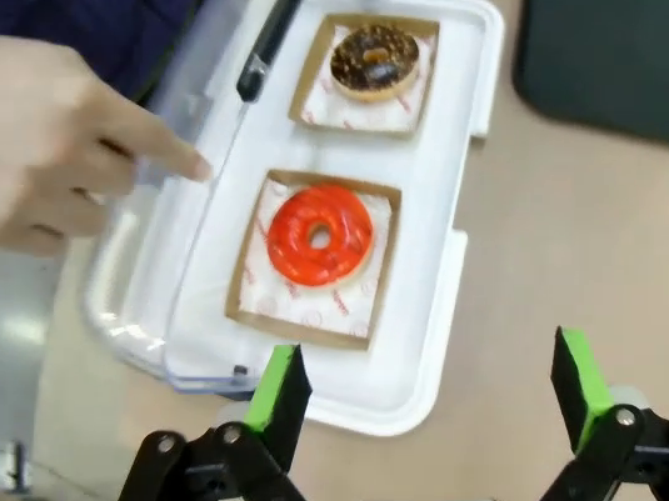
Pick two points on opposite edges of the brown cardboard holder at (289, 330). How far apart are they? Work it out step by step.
Actual size ~ 13.5 cm
Edges: (241, 243), (388, 273)
Size in the image = sqrt((388 - 241)**2 + (273 - 243)**2) = 150 px
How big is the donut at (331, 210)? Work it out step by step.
Actual size ~ 9.3 cm
Edges: (269, 258), (369, 215)
Size in the image = sqrt((369 - 269)**2 + (258 - 215)**2) = 109 px
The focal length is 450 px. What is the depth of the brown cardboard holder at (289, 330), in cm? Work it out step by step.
Distance from the camera = focal length * actual size / size in the image = 450 * 13.5 / 150 = 40.5 cm
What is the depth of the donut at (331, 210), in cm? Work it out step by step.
Distance from the camera = focal length * actual size / size in the image = 450 * 9.3 / 109 = 38.4 cm
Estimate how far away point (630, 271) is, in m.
0.378
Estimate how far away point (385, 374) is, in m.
0.365
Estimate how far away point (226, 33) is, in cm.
27.2
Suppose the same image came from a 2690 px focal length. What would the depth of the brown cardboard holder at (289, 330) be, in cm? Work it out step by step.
Distance from the camera = focal length * actual size / size in the image = 2690 * 13.5 / 150 = 242.1 cm
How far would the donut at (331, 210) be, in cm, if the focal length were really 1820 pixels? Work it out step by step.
Distance from the camera = focal length * actual size / size in the image = 1820 * 9.3 / 109 = 155.3 cm
